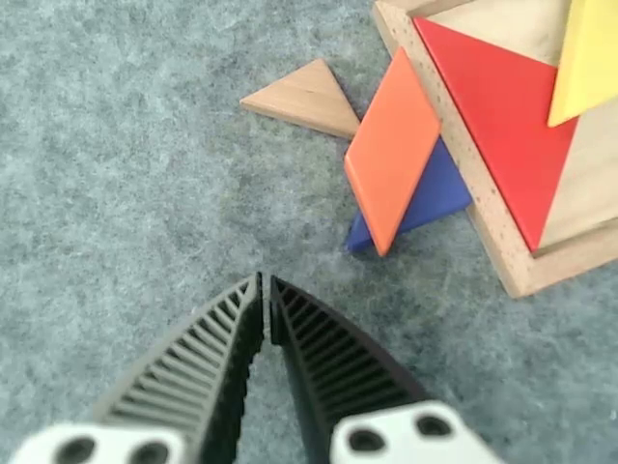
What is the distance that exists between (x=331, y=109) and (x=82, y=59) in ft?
0.29

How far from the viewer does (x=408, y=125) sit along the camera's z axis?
127 mm

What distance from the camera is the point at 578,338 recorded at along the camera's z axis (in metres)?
0.14

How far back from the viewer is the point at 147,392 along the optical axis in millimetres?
84

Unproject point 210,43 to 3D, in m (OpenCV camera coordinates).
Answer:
(-0.030, -0.062, 0.151)

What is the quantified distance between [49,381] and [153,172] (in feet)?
0.23

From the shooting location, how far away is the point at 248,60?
0.15 metres

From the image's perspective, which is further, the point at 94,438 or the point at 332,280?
the point at 332,280

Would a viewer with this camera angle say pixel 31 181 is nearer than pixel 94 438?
No

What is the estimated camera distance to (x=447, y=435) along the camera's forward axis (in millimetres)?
71

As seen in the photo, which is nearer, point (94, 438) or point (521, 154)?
point (94, 438)

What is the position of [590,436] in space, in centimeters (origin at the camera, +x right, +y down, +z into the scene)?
(9.0, 6.5, 13.4)

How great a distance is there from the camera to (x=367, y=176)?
0.12 metres

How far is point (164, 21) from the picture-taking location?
153mm

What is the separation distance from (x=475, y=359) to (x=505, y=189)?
0.176ft

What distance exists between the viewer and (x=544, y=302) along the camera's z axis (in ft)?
0.46

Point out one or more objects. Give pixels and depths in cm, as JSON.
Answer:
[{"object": "plain wooden triangle", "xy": [309, 98], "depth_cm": 14.3}, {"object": "orange parallelogram", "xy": [391, 160], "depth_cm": 12.4}, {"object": "blue triangle", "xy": [435, 194], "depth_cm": 13.4}]
